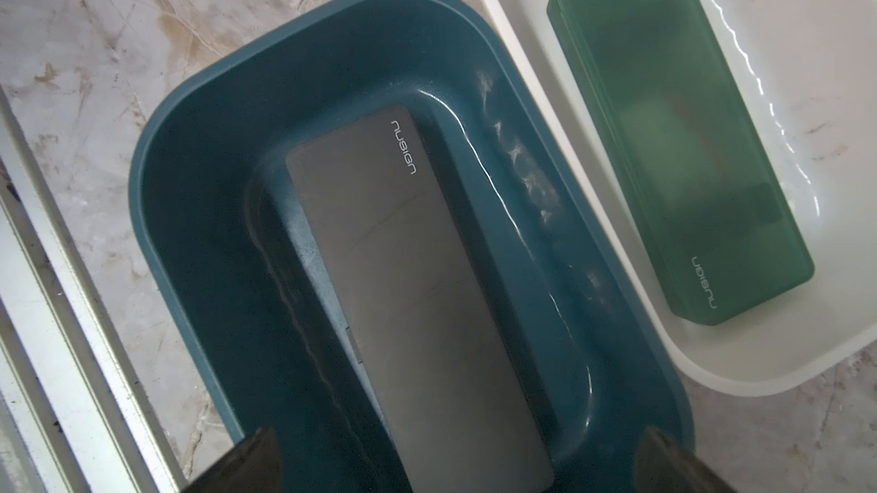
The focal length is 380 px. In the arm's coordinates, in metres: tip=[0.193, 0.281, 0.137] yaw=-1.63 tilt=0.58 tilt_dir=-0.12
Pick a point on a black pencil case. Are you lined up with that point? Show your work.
Black pencil case: at (424, 321)
Where the gripper would land: (452, 367)
Gap right in the picture ≈ -0.015 m
Gap up in the picture ≈ 0.021 m
Picture right, in the arm's axes = (cos(yaw), sin(yaw)) = (cos(-1.63), sin(-1.63)) = (-0.059, -0.998)
Picture up, in the arm's axes = (-sin(yaw), cos(yaw)) = (0.998, -0.059)
Move = gap right · picture right + gap up · picture up = -0.015 · (-0.059, -0.998) + 0.021 · (0.998, -0.059) = (0.022, 0.014) m
New position = tip + move = (0.193, 0.281) + (0.022, 0.014) = (0.215, 0.295) m
Length of the move = √(0.022² + 0.014²) = 0.026 m
Lined up (within 0.02 m)? 0.026 ≥ 0.02, so no
